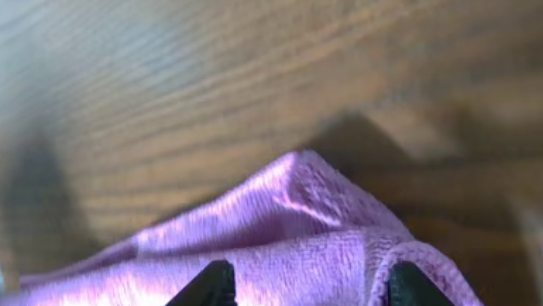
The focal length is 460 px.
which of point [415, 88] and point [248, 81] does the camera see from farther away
point [248, 81]
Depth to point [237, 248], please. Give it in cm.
18.4
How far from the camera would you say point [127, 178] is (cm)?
25.7
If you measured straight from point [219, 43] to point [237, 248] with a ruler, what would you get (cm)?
9.4
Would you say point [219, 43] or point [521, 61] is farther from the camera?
point [219, 43]
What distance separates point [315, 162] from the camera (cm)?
16.1
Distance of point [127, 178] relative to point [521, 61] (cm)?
20.3
